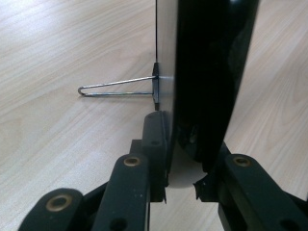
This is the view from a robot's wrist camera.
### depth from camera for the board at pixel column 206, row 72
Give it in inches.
Around 1.9 inches

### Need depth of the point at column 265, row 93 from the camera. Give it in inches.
Around 9.6 inches

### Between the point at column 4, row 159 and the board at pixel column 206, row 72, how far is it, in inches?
Around 6.9 inches

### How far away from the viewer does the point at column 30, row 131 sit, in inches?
Around 6.8 inches

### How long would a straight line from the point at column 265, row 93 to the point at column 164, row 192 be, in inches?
Around 8.5 inches

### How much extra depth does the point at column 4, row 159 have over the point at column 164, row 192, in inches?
Around 3.2 inches

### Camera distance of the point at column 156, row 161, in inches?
Around 3.0 inches

